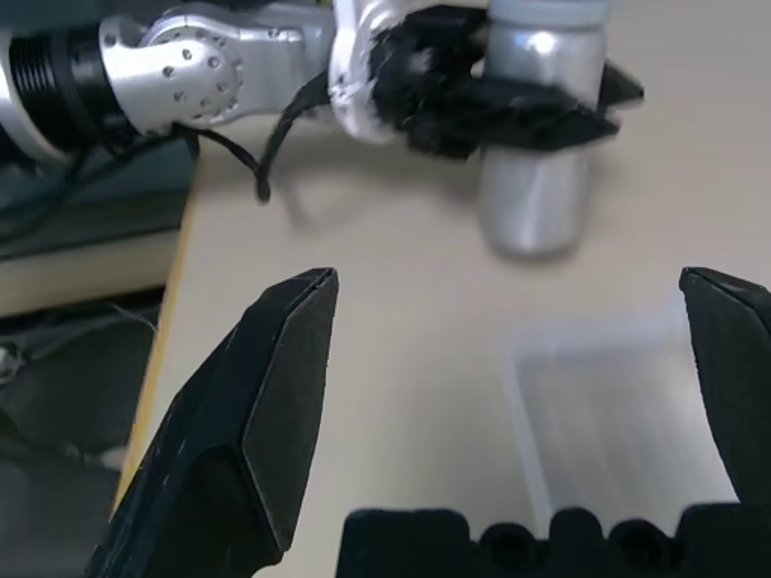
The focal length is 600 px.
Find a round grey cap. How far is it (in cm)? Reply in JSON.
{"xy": [525, 5], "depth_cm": 25.5}
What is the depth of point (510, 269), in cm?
33.2
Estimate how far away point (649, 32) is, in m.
0.614
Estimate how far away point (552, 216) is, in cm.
29.8
